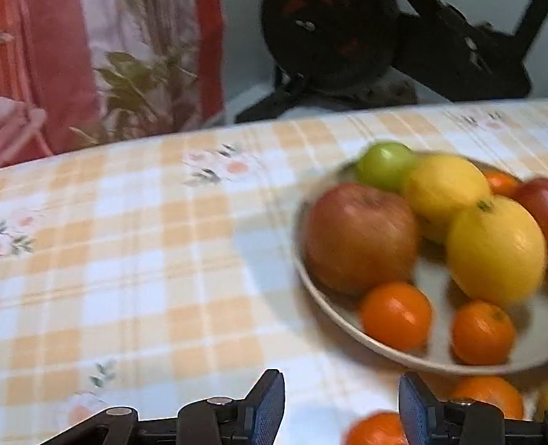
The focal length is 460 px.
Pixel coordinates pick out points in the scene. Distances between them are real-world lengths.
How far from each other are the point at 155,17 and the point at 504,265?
0.756 metres

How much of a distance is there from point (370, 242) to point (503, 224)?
0.070m

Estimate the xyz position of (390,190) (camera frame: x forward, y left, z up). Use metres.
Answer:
(0.290, -0.075, 0.022)

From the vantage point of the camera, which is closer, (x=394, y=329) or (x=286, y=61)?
(x=394, y=329)

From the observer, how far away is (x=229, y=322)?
10.06 inches

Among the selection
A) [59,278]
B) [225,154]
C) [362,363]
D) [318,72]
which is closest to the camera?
[362,363]

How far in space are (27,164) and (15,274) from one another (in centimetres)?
16.6

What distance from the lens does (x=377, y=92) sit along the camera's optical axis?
145.5 cm

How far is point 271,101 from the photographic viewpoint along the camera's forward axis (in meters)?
1.460

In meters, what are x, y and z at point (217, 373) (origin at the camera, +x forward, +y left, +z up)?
(0.231, 0.031, -0.078)

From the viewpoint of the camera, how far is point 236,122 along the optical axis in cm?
137.0

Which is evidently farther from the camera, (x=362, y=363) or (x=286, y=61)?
(x=286, y=61)

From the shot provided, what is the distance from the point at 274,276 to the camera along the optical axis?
282mm

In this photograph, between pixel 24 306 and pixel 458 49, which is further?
pixel 458 49

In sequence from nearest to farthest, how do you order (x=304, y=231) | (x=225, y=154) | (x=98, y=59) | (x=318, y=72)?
(x=304, y=231)
(x=225, y=154)
(x=98, y=59)
(x=318, y=72)

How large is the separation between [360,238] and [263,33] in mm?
1370

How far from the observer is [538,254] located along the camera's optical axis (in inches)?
8.33

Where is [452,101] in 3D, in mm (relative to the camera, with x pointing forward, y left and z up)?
(1227, -505, 361)

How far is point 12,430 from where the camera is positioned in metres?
0.203

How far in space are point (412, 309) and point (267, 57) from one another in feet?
5.101

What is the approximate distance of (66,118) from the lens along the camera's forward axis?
0.652 metres

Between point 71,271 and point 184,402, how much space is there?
0.437 ft

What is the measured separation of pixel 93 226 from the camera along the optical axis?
0.328m
